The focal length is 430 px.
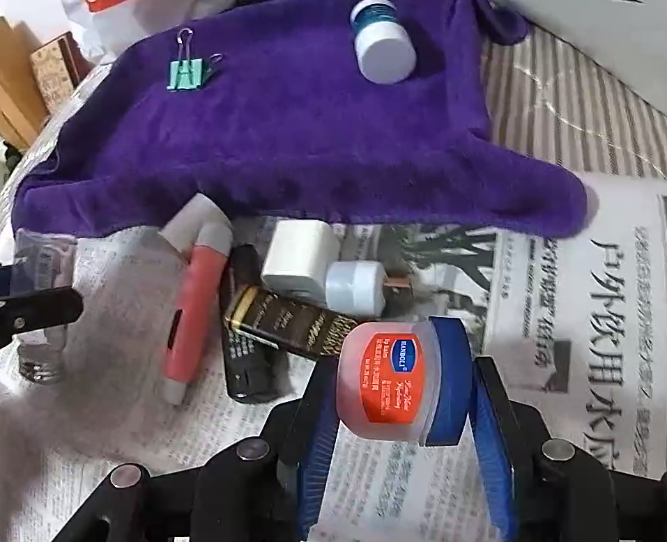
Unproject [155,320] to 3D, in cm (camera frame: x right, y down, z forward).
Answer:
(-9.8, 2.7, 21.9)

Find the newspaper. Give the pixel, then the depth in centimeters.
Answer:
[641, 315], 14.2 centimeters

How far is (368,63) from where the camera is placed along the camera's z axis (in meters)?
0.245

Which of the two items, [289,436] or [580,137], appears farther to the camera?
[580,137]

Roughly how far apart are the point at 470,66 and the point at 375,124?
0.065 metres

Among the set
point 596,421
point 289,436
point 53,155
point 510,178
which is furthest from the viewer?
point 53,155

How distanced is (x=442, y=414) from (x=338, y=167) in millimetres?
122

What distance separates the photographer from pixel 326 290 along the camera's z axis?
0.177m

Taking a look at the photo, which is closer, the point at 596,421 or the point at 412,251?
the point at 596,421

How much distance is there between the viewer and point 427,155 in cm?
17.2

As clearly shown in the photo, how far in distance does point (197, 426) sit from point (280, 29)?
31.3 cm

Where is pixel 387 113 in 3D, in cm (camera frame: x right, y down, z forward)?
(3.0, -9.4, 24.3)

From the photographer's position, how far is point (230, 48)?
346 mm

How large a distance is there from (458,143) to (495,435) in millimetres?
126

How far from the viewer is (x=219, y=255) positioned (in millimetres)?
203

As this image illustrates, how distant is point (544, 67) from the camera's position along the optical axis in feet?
0.796

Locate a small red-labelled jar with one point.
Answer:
[397, 389]

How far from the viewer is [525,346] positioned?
0.157 metres

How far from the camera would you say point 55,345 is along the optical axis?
192mm
